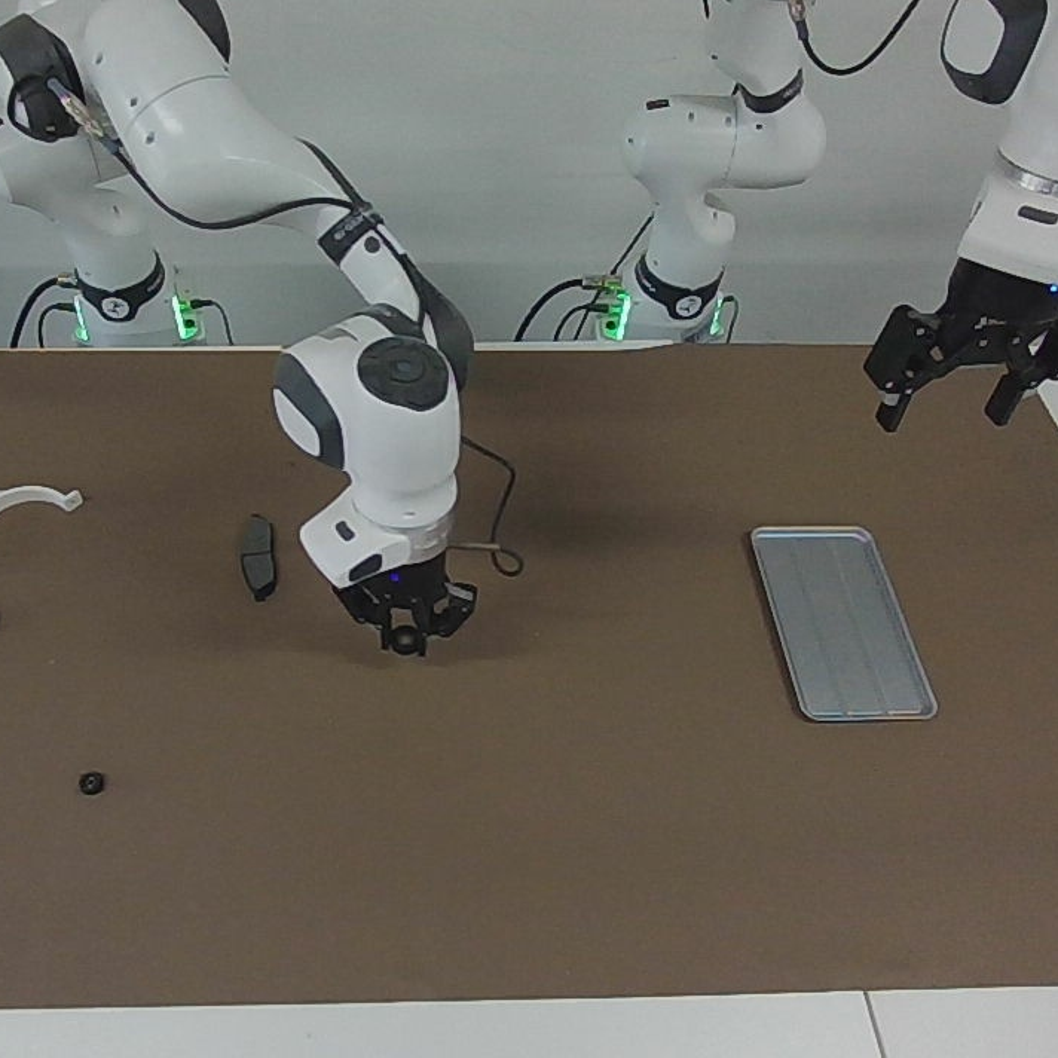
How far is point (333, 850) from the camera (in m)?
0.854
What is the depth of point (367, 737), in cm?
91.9
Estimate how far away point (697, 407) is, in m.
1.182
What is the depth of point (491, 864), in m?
0.849
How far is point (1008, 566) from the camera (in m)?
1.057
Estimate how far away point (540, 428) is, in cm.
117.1
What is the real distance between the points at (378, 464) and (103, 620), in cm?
46.4
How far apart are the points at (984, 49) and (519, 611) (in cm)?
63.2
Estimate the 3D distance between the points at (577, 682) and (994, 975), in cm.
43.9
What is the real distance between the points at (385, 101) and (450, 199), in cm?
23.6
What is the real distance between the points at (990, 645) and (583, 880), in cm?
53.4
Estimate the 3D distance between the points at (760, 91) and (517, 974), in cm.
98.6
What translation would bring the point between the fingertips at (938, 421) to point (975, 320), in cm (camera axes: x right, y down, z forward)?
-2.1, -6.2, -8.2
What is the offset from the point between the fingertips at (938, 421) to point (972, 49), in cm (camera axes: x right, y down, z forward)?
-5.7, -22.5, -13.6
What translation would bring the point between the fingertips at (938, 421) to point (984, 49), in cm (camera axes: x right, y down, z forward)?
-5.5, -22.0, -14.6
